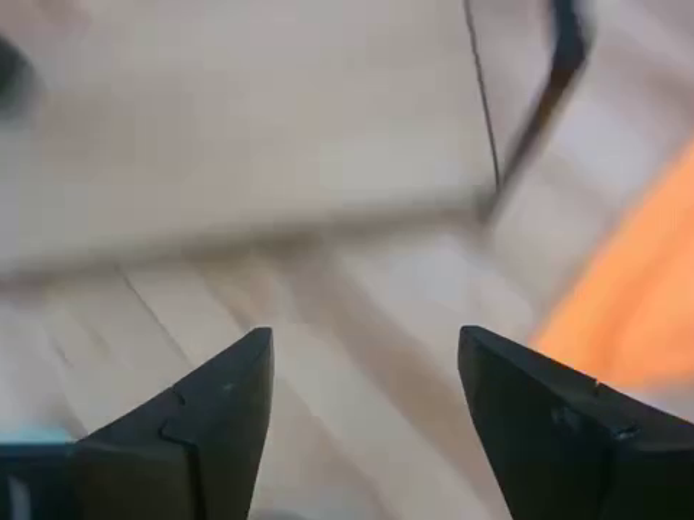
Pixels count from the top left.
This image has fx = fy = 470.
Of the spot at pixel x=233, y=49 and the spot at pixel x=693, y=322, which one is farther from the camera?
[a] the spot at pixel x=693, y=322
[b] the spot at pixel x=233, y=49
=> b
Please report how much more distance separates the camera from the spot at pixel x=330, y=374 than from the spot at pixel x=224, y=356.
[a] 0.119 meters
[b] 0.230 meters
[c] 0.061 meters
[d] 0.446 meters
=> b
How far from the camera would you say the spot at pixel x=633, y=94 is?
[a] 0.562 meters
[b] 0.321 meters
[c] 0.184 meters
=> b
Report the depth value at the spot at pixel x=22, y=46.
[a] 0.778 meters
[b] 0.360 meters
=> b
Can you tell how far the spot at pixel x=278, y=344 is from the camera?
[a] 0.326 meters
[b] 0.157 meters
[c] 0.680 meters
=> a
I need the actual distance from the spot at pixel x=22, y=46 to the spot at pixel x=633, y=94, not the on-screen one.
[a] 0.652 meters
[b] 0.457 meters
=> b
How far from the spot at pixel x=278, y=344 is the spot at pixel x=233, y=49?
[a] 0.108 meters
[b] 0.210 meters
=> b
